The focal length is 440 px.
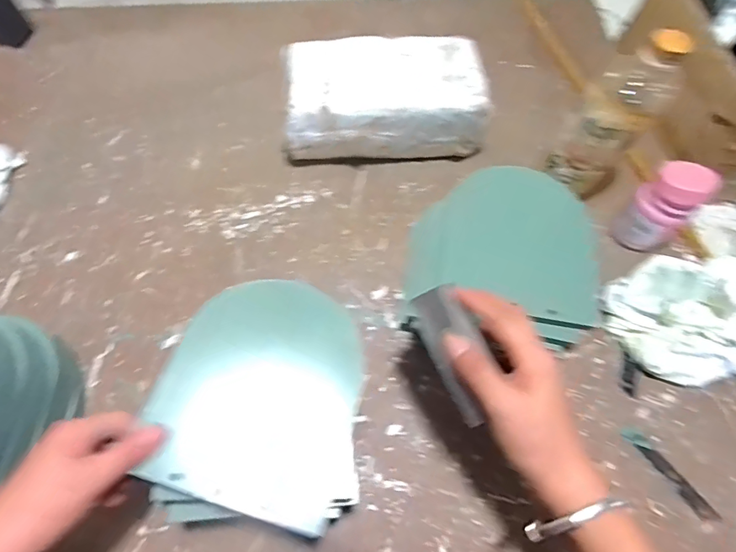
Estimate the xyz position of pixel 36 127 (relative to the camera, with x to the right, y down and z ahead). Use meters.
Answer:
(-0.460, -0.205, 0.580)

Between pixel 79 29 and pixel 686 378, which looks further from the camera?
pixel 79 29

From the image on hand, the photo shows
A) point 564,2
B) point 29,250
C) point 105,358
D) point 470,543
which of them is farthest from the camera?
point 564,2

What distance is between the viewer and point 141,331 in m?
0.473

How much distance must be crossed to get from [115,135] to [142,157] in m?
0.059

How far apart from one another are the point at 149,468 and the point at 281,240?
29.8cm

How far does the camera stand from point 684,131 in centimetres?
60.3

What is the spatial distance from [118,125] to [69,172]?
100mm

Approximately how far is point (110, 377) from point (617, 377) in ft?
1.746

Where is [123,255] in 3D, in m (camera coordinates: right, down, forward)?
(-0.294, -0.024, 0.510)

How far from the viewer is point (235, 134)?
594 mm

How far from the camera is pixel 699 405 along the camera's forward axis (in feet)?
1.553

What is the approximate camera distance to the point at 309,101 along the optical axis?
19.27 inches

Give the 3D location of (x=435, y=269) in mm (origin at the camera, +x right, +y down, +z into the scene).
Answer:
(79, -8, 527)

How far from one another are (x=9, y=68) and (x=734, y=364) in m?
1.002

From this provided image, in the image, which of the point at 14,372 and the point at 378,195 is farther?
the point at 378,195

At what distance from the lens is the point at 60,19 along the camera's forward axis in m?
0.699

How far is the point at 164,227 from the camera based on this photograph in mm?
528

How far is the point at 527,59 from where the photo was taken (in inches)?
26.94

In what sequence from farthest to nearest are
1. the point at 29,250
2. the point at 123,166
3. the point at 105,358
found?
the point at 123,166
the point at 29,250
the point at 105,358

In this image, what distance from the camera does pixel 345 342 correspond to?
360 mm

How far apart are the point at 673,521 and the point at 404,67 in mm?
533

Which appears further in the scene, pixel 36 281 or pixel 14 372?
pixel 36 281
